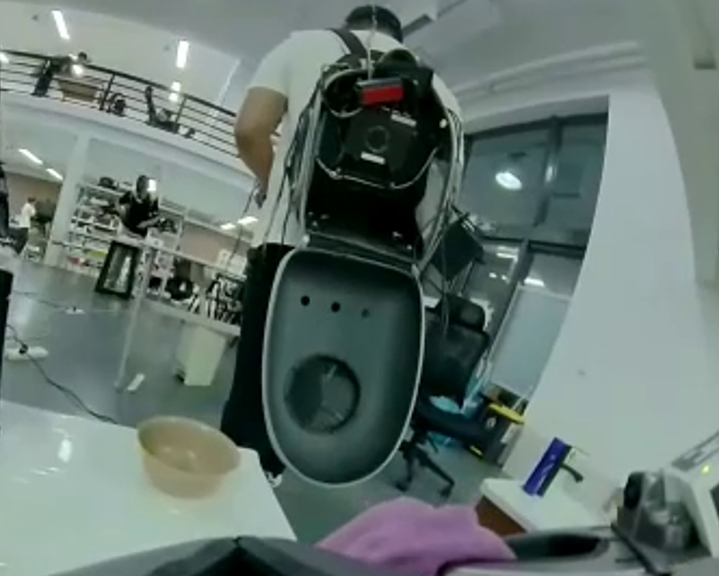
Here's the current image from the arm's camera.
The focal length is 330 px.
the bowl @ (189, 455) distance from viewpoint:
29.6 centimeters.
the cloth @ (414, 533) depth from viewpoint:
15.4 centimeters.
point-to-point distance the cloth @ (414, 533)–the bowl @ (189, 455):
27.0 centimeters.
